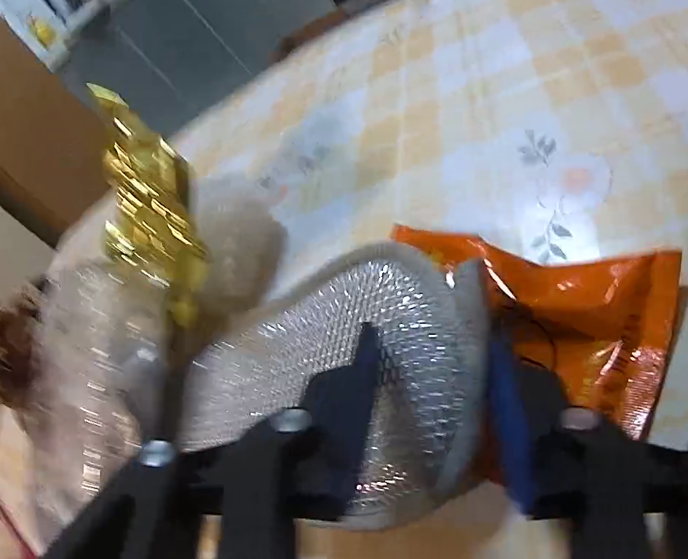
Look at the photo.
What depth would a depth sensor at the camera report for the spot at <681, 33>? about 14.3 centimeters
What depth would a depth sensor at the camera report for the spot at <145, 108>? about 131.0 centimeters
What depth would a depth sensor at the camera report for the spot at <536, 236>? about 14.9 centimeters
